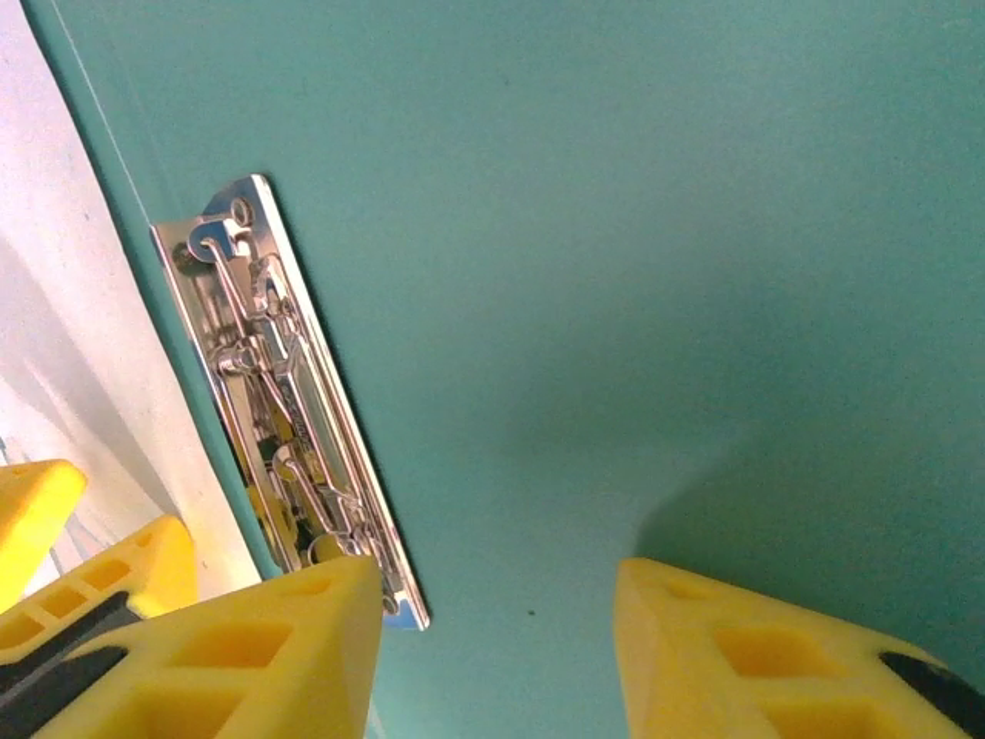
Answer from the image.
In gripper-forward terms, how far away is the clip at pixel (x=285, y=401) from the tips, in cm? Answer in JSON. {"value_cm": 3.8}
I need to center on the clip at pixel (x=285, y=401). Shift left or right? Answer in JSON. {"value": "left"}
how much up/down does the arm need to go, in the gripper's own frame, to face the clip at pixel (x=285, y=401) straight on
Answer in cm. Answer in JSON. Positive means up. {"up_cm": 1.1}
